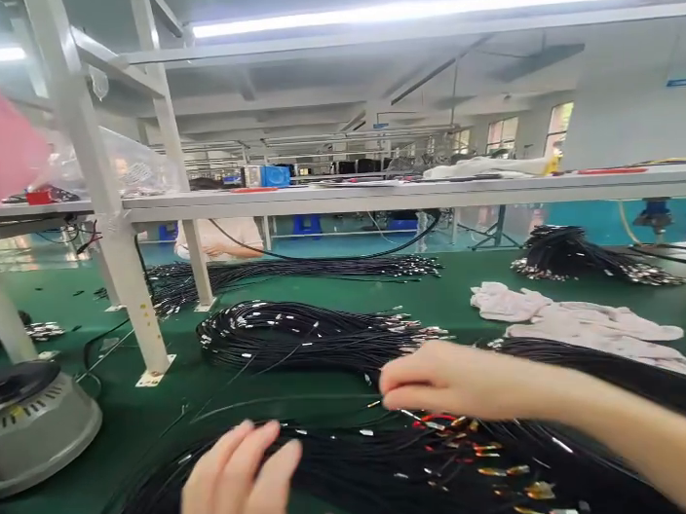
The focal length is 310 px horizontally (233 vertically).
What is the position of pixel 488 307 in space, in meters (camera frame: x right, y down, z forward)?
(0.335, 0.159, 0.828)

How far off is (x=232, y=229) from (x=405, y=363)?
1.298 meters

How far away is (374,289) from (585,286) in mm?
582

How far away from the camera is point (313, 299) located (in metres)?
0.847

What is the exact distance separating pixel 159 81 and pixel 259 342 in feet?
2.527

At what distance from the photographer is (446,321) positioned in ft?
2.530

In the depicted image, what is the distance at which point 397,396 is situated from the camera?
0.840 feet

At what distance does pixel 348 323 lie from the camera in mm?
715

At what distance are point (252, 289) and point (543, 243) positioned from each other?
3.336ft

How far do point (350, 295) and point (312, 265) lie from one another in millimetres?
268

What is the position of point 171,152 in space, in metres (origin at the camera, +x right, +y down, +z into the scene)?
(-0.390, -0.317, 0.620)

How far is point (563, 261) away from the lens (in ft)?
3.692

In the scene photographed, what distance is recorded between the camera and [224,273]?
1.023 meters

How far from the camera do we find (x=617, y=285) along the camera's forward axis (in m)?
1.041

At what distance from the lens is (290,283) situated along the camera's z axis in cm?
97.9

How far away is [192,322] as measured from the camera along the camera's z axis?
727 millimetres

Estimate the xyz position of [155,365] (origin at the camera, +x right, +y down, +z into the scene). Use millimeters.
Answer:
(-357, 277, 543)
